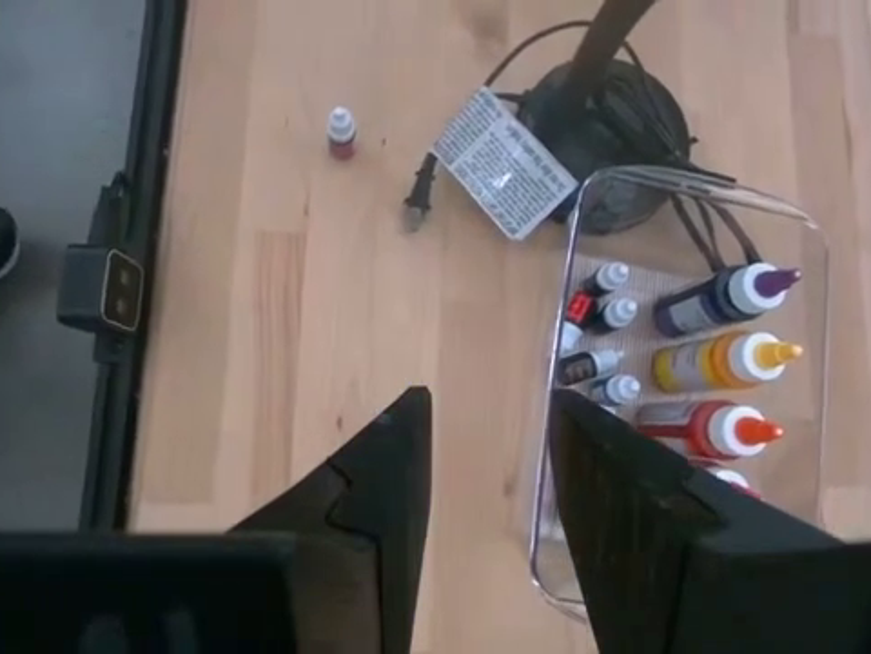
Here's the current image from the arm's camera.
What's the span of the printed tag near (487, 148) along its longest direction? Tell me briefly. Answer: It's 8.9 cm long.
